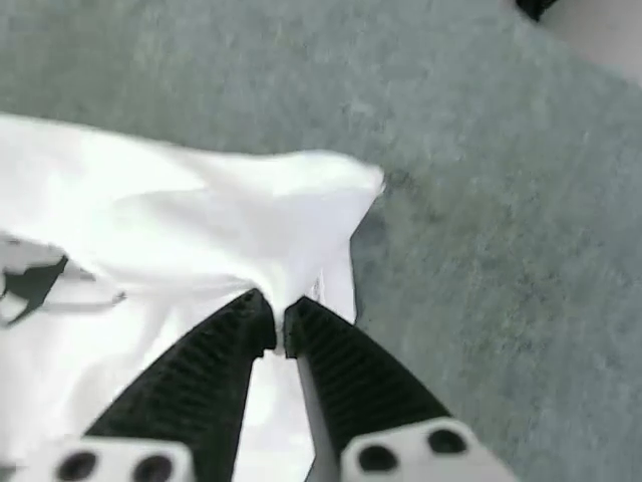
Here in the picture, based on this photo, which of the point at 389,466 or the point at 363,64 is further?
the point at 363,64

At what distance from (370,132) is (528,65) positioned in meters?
0.118

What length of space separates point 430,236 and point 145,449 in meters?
0.242

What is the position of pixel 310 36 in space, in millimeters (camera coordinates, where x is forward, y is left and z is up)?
(291, 3, 126)

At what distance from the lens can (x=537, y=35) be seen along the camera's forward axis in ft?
1.007

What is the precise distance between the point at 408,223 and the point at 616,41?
1.759 ft

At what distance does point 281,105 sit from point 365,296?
13.1 cm

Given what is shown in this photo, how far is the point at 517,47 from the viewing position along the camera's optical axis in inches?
12.06

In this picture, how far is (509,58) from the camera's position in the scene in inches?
12.01

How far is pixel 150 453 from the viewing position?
73 millimetres

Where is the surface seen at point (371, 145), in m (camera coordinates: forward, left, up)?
(0.290, -0.036, 0.058)

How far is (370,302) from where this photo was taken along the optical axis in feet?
0.937

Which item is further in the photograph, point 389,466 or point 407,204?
point 407,204

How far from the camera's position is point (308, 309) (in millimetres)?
120

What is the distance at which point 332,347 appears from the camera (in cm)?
10.5

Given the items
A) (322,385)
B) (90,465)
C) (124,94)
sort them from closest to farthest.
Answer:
1. (90,465)
2. (322,385)
3. (124,94)

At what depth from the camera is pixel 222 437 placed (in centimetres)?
8.5

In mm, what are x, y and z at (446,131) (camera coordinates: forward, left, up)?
(297, -86, 68)

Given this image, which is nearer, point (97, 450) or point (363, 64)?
point (97, 450)

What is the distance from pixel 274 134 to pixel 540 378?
233 mm

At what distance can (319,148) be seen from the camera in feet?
0.939

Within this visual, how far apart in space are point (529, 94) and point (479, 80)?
0.117 feet

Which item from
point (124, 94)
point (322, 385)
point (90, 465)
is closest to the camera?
point (90, 465)
